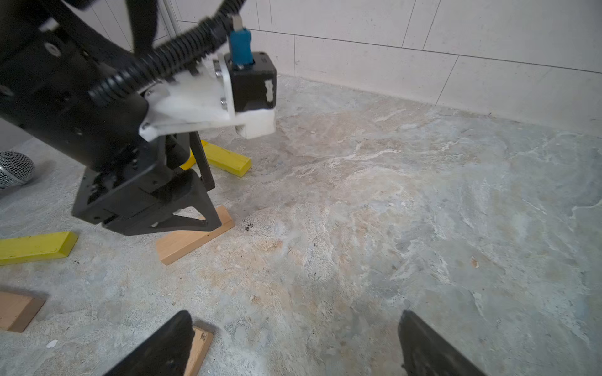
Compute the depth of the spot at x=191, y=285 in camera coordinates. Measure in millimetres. 235 mm
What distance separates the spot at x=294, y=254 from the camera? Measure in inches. 9.8 in
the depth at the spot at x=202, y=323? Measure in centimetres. 21.2 cm
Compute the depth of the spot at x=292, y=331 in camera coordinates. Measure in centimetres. 20.3 cm
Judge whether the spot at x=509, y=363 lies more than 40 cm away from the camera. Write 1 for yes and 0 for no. 0
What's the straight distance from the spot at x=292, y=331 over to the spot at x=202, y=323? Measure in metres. 0.091 m
